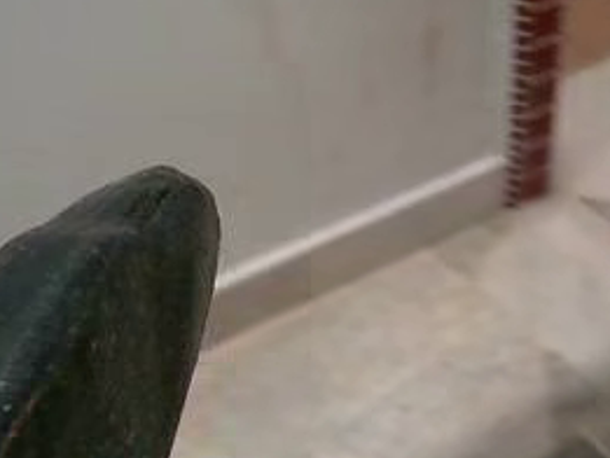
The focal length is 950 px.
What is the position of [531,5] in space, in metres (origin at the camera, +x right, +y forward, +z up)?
(0.254, 1.033, 0.252)

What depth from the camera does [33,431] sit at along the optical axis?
65mm

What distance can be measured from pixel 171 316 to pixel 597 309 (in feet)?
3.509

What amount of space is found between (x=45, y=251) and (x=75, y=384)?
13mm

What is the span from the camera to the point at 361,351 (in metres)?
1.099

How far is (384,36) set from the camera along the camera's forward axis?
3.250 feet

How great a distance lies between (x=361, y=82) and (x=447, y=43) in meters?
0.111

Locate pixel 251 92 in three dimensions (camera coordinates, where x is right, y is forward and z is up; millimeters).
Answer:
(-52, 959, 137)

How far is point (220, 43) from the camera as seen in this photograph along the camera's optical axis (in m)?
0.915

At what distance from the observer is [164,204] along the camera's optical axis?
0.093 m

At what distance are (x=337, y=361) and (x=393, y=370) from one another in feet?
0.215

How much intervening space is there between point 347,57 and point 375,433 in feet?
1.302

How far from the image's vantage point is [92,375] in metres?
0.073

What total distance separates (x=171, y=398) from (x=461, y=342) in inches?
40.06

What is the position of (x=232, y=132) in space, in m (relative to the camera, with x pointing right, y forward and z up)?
(-0.071, 0.978, 0.099)

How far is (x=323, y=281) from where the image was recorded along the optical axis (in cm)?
115.3

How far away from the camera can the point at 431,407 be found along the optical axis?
3.378 ft

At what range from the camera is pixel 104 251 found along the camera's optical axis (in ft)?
0.256
